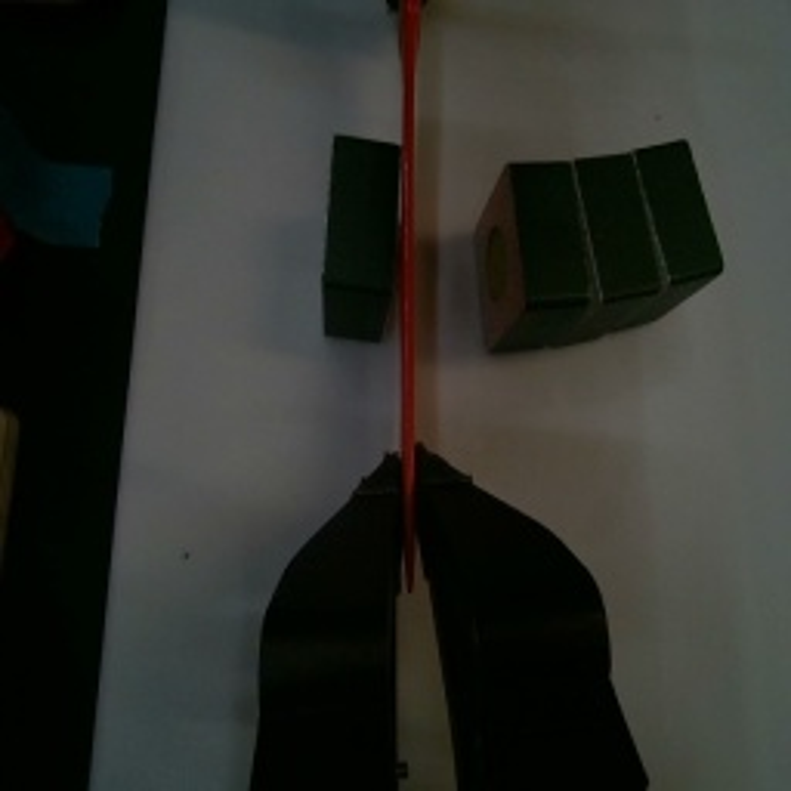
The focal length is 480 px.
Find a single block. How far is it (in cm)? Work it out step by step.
Pixel: (359, 236)
Opposite edges: (328, 237), (396, 242)
Apparent size = √((396 − 328)² + (242 − 237)²) = 68 px
Physical size ≈ 1.7 cm
Distance = focal length × physical size ÷ apparent size = 480 × 1.7 ÷ 68 = 12.0 cm
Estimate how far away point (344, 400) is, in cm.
14.9
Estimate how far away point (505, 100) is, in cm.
17.4
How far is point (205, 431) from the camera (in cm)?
14.4
